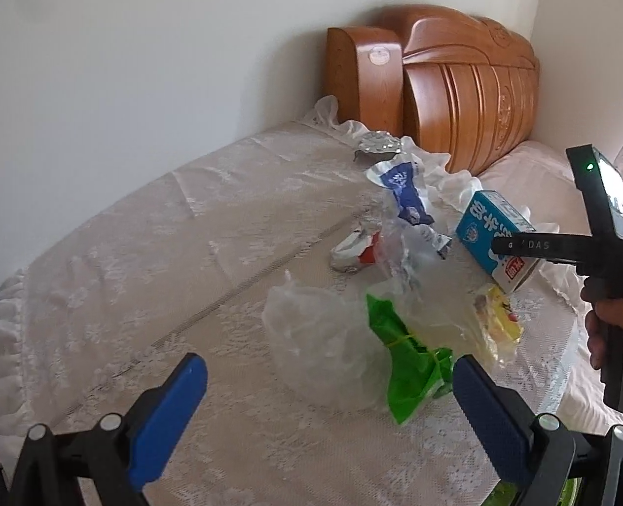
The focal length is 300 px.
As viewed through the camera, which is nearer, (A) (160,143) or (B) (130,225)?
(B) (130,225)

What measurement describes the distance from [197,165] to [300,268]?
0.938 ft

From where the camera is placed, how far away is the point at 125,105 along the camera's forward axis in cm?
35.0

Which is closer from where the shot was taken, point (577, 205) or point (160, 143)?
point (160, 143)

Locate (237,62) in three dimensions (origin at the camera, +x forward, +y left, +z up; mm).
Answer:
(423, 127, 318)

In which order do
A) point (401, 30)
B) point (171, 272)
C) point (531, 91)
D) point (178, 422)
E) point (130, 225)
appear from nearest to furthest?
point (178, 422), point (171, 272), point (130, 225), point (401, 30), point (531, 91)

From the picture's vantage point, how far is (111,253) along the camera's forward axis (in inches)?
13.16

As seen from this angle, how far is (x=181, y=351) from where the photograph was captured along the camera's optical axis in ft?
0.812

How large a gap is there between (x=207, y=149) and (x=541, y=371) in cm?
57.1

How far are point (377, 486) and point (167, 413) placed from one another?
0.181 meters

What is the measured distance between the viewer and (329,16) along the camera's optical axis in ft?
1.493

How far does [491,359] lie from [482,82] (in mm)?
863

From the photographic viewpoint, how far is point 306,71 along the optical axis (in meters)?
0.510

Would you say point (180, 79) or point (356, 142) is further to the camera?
point (356, 142)

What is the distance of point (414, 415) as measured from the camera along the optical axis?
0.208 metres

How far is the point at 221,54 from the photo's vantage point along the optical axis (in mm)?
398

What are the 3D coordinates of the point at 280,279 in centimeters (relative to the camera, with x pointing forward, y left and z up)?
(30.1, 3.1, -2.6)

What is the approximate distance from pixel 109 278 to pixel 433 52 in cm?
75.2

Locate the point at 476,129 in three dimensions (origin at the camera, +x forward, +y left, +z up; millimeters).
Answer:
(754, -480, 378)

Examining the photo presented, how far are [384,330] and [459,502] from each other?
6.24 inches

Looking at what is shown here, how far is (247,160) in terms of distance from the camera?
46.1 cm

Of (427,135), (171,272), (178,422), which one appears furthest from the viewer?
(427,135)

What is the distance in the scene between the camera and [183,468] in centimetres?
17.7
